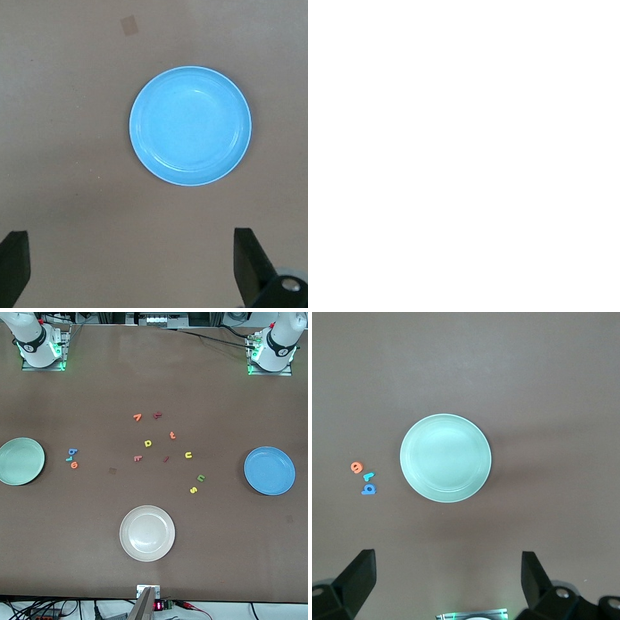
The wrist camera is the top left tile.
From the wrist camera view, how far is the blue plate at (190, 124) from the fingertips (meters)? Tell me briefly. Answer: The separation between the fingertips and the blue plate at (190, 124) measures 0.426m.
